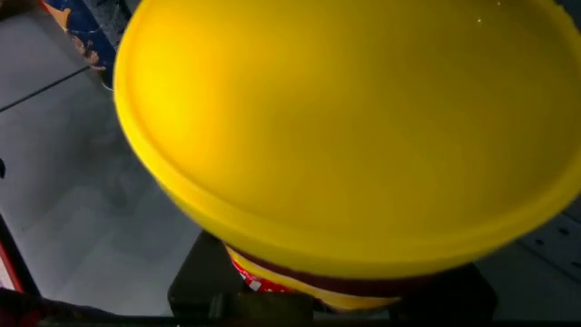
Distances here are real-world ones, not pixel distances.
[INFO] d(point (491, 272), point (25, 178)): 39.4 cm
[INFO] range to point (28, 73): 35.6 cm
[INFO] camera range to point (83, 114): 31.3 cm
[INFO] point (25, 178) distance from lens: 26.9 cm
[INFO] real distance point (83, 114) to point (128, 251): 17.3 cm
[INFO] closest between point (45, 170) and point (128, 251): Point (128, 251)
